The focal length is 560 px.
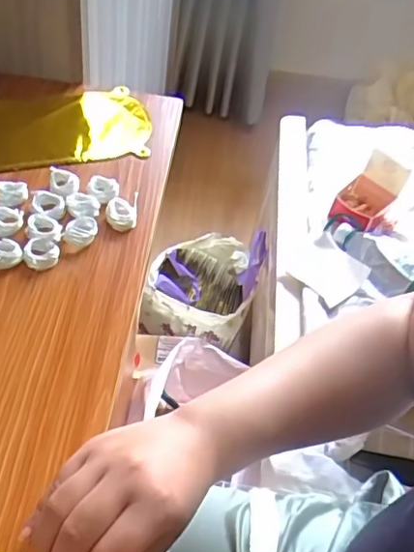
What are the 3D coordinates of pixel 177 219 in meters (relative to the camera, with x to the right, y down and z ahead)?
(-0.095, -0.161, 1.745)

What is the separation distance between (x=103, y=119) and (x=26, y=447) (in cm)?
39.8

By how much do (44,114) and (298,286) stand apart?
0.50 m

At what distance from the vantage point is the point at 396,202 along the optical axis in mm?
1063

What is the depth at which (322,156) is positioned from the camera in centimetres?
117.2

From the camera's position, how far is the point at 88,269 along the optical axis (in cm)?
47.2

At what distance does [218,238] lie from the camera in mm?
1338

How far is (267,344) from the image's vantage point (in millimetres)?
1313

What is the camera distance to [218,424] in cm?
36.6

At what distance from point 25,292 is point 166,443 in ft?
0.61

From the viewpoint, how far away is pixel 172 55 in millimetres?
1745

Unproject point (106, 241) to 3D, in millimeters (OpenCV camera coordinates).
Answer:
(-89, -29, 497)

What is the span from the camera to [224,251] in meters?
1.34

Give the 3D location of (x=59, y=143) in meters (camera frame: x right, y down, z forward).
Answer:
(-0.149, -0.130, 0.576)

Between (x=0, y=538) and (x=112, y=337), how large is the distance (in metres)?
0.17

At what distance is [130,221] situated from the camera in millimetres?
503

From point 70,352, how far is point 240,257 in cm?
92.7
